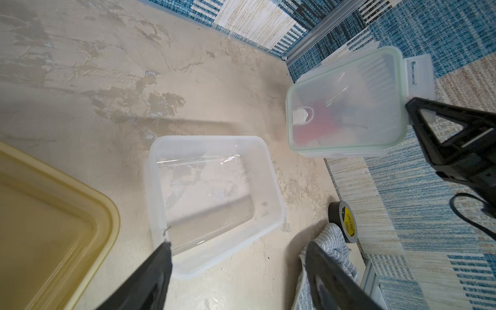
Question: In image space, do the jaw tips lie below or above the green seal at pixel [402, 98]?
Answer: below

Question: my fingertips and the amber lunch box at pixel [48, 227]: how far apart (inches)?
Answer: 7.3 inches

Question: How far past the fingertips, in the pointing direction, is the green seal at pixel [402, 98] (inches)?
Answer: 7.3 inches

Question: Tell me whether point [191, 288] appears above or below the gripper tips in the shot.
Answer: below

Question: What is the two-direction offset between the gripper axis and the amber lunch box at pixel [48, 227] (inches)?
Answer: 6.9 inches left, 1.7 inches down

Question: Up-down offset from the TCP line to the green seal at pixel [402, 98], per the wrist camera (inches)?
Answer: 1.5 inches up

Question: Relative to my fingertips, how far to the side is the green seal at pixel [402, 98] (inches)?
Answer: 9.0 inches right

